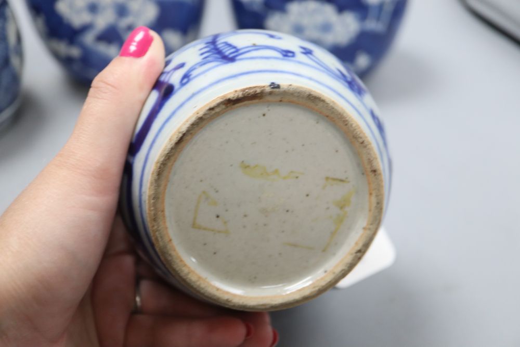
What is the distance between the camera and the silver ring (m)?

I'd estimate 0.368 m.

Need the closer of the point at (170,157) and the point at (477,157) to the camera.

Looks like the point at (170,157).

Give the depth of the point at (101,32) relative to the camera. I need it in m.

Looks like 0.415 m.

